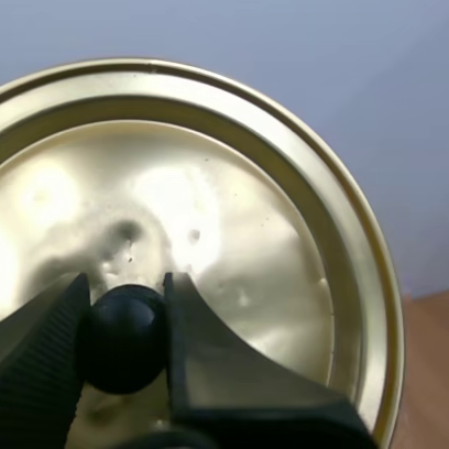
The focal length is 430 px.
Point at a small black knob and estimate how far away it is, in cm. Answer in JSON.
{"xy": [122, 333], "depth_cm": 11.5}
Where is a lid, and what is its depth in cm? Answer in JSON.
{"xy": [124, 171], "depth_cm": 15.9}
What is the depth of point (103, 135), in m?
0.160
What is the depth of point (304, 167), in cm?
15.4
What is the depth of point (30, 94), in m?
0.153
